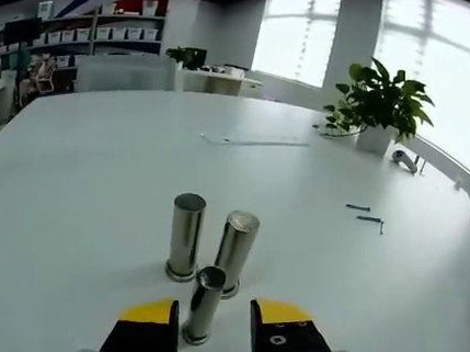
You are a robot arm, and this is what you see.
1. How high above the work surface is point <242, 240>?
5.5 cm
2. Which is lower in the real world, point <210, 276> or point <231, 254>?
point <231, 254>
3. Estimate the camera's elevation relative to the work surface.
14.4 cm
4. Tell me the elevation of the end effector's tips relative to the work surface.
3.2 cm
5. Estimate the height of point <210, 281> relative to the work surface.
6.2 cm
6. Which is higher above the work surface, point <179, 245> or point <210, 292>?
point <210, 292>
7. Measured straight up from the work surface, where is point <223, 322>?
0.0 cm
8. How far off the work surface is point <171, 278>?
0.0 cm
